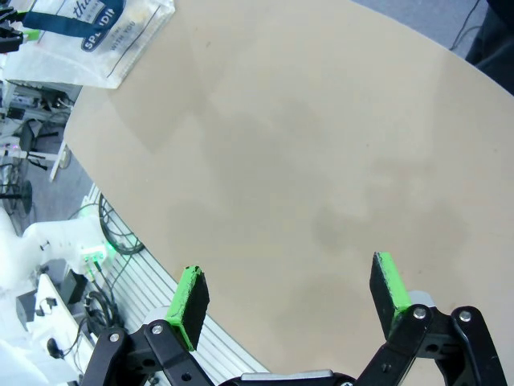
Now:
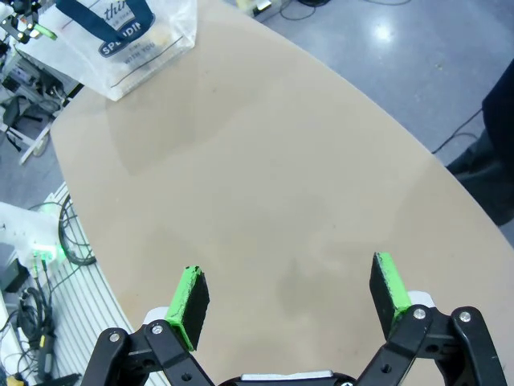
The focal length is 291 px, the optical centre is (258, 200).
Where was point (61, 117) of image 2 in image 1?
[70, 123]
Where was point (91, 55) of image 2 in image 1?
[76, 56]
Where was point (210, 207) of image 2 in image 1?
[238, 159]
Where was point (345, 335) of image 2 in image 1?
[405, 257]
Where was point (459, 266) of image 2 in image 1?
[505, 162]
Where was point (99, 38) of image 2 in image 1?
[77, 36]
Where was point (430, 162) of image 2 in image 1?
[448, 57]
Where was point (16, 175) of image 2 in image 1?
[51, 193]
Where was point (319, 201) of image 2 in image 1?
[345, 123]
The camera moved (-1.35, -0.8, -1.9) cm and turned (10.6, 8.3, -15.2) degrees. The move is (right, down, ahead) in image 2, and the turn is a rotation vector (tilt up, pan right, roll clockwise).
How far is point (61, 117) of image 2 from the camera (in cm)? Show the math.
Same point in image 1: (70, 123)
Lens distortion: too large to triangulate
Estimated depth: about 68.3 cm
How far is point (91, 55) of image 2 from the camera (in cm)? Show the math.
Same point in image 1: (76, 56)
Lens distortion: too large to triangulate
Estimated depth: about 50.7 cm
